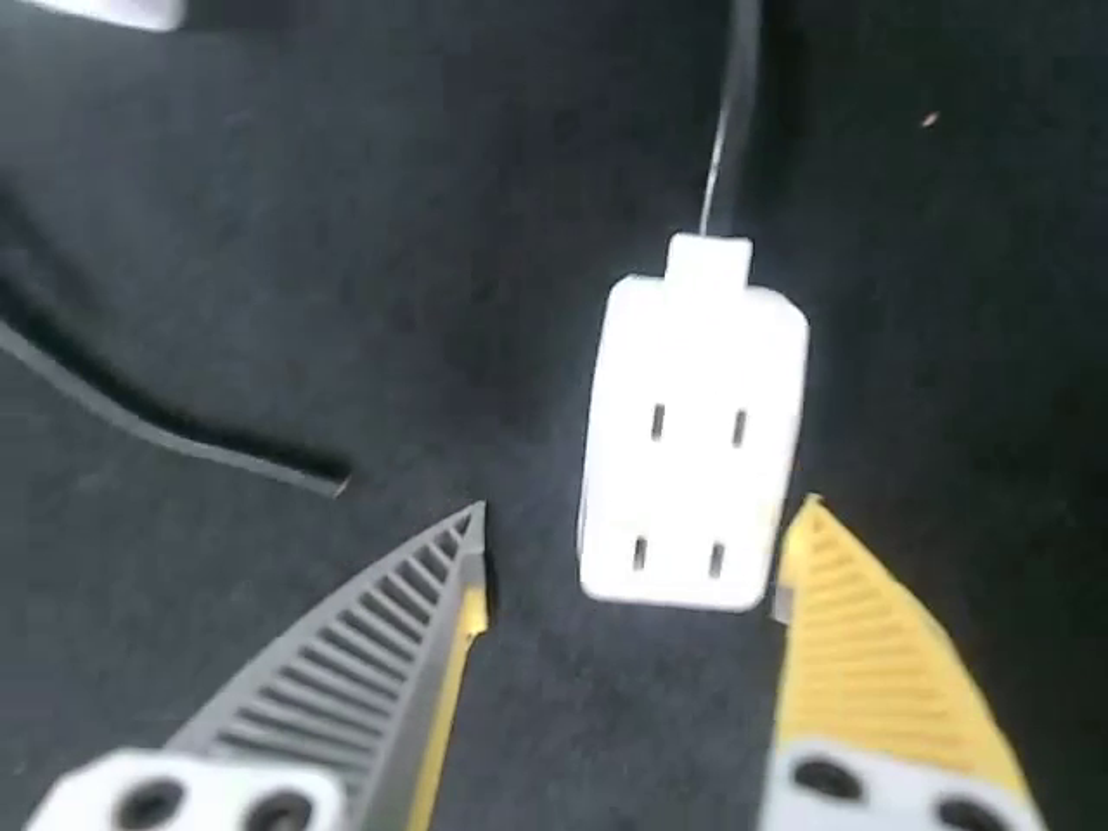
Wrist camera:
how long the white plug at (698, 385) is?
0.056 m.
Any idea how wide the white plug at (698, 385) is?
0.030 m.
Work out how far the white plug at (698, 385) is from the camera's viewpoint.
0.114 m.
